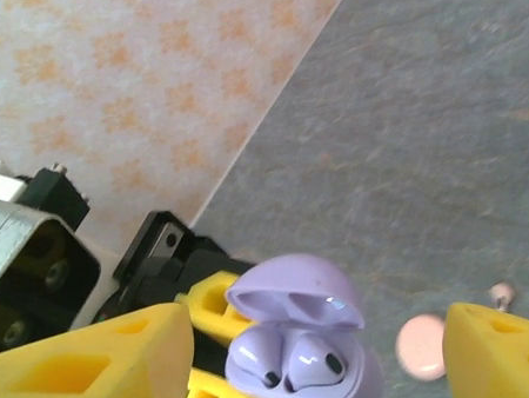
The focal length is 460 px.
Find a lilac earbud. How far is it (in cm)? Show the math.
Location: (315, 363)
Edges: (288, 364), (339, 355)
Apparent size = sqrt((339 - 288)^2 + (364 - 355)^2) = 52 px
Physical size ≈ 1.4 cm
Distance = focal length * physical size / apparent size = 460 * 1.4 / 52 = 12.4 cm
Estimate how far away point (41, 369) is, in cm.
6.8
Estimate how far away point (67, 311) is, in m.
0.144
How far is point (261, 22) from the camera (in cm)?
76.1
